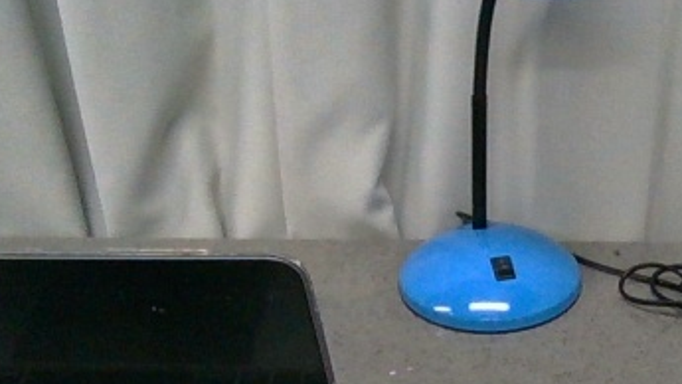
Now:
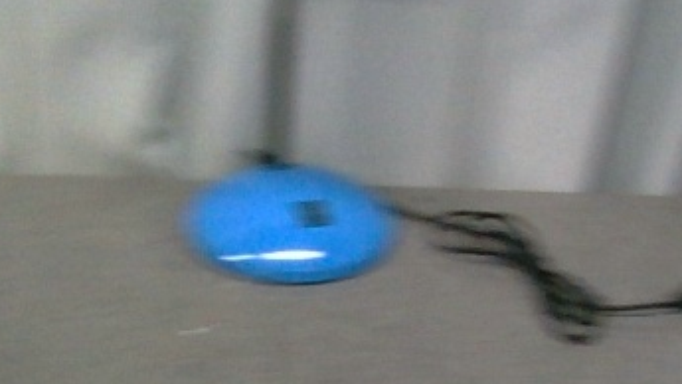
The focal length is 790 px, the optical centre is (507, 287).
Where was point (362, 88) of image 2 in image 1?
[555, 151]
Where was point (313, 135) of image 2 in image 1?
[512, 196]
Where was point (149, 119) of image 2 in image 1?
[372, 189]
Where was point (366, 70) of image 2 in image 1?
[558, 134]
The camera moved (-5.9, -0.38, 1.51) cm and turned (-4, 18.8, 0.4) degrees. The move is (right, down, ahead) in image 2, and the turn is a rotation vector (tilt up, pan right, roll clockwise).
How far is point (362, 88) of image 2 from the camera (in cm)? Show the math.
Match in image 1: (555, 151)
Lens distortion: small
With the camera's turn undone = (555, 151) rotated by (4, -18.8, -0.4) degrees = (288, 88)
Parallax in x = 288 - 362 = -74 px
Pixels from centre = 288 - 507 = -219 px
Depth = (focal length * move right - pixels from centre * move ahead) / parallax = (790 * (-5.9) - (-219) * 1.51) / (-74) = (-4661 - (-330.69)) / (-74) = -4330.31 / (-74) = 58.5 cm
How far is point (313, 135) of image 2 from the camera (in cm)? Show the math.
Match in image 1: (512, 196)
Lens distortion: small
With the camera's turn undone = (512, 196) rotated by (4, -18.8, -0.4) degrees = (241, 133)
Parallax in x = 241 - 313 = -72 px
Pixels from centre = 241 - 507 = -266 px
Depth = (focal length * move right - pixels from centre * move ahead) / parallax = (790 * (-5.9) - (-266) * 1.51) / (-72) = (-4661 - (-401.66)) / (-72) = -4259.34 / (-72) = 59.2 cm
